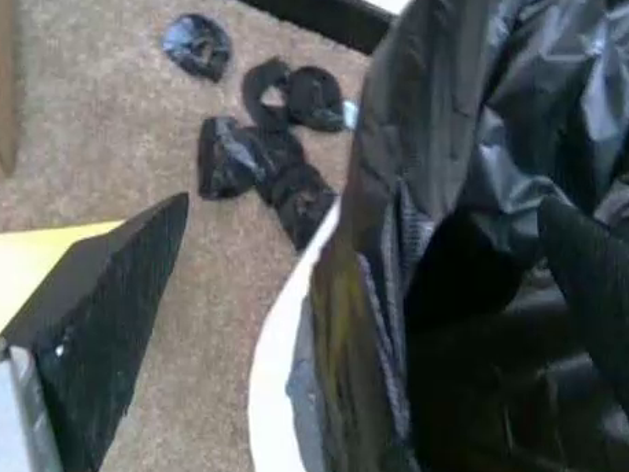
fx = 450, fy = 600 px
| camera-to-spot at (418, 40) distance (mm) | 160 |
| additional distance the spot at (191, 264) beyond the spot at (132, 435) (mm) | 52 |
| the spot at (249, 88) depth value (mm) | 447 |
| the spot at (235, 76) to the spot at (132, 435) straight line (mm) | 262 |
| 3D dist the spot at (418, 40) to the spot at (249, 88) (mm) | 310 |
| estimated depth of the spot at (235, 76) (mm) | 444 |
| deeper of the spot at (206, 224) and the spot at (555, 168) | spot at (206, 224) |
| the spot at (555, 168) to the spot at (206, 224) straight line (mm) | 279 |
